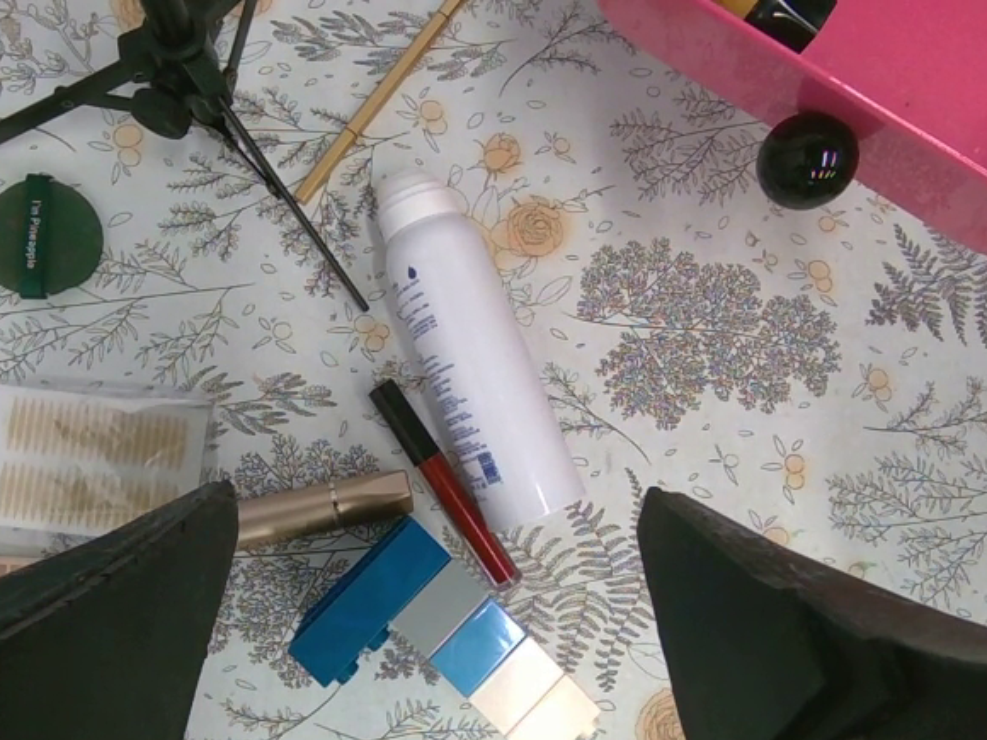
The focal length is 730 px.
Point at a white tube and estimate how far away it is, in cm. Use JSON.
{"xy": [453, 305], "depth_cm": 29.4}
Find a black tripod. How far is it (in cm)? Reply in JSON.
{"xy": [167, 60], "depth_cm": 26.1}
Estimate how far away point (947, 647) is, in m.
0.07
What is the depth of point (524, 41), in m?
0.35
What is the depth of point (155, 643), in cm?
11.2
